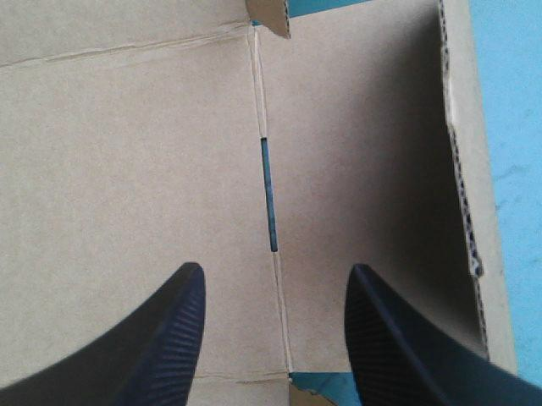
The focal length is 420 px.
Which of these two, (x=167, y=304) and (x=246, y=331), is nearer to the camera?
(x=167, y=304)

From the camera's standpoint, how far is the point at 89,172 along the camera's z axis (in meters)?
0.237

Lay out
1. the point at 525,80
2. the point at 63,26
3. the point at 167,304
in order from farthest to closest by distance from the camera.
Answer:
the point at 63,26 → the point at 525,80 → the point at 167,304

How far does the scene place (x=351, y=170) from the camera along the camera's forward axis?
21.7cm

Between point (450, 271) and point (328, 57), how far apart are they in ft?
0.411

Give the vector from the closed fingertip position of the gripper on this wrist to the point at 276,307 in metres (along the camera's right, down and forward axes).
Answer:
(0.002, 0.032, 0.094)

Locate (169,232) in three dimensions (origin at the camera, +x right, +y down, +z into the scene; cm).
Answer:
(-5.4, 2.7, 22.8)

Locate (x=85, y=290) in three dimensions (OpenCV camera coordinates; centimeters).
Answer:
(-10.1, 5.9, 23.2)

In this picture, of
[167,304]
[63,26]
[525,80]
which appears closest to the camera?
[167,304]

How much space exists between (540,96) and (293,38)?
0.126 meters

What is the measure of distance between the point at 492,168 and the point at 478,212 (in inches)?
3.86

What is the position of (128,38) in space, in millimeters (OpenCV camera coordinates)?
(-80, -82, 239)

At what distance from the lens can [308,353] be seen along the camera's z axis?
21.3 cm

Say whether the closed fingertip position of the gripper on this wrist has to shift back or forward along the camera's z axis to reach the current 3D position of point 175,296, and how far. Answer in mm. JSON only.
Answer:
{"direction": "back", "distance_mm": 26}

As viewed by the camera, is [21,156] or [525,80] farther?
[21,156]

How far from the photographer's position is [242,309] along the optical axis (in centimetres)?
21.9

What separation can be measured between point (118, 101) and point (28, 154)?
0.061m

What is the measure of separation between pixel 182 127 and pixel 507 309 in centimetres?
18.7

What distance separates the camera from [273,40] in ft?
0.745

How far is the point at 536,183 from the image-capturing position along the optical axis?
204 mm

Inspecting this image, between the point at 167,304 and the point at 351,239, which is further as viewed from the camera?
the point at 351,239

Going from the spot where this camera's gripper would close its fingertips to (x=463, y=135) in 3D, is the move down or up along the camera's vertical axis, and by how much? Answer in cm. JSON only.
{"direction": "up", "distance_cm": 4.6}

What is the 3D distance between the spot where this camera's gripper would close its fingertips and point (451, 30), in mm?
97

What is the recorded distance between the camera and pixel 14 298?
0.237 metres

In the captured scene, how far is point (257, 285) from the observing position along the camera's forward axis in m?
0.219

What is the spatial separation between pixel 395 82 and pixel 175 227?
13.9cm

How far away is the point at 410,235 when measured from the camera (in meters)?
0.210
